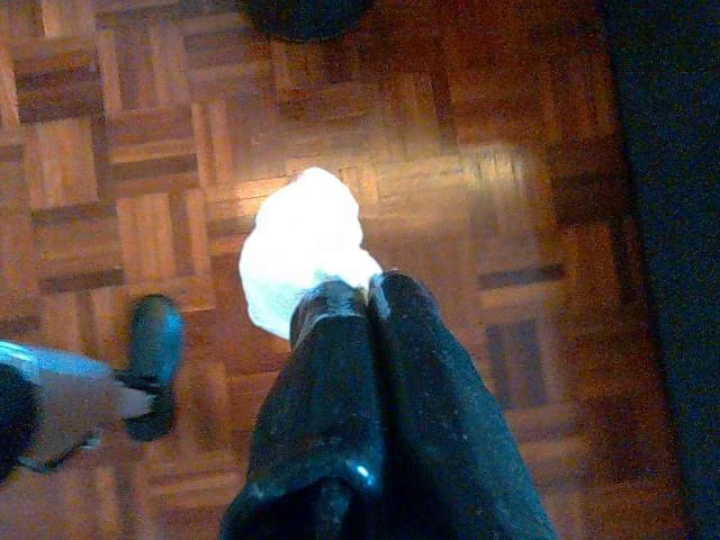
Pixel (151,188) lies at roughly 67 centimetres from the camera.
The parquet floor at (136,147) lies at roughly 67 centimetres from the camera.
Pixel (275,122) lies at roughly 68 centimetres from the camera.
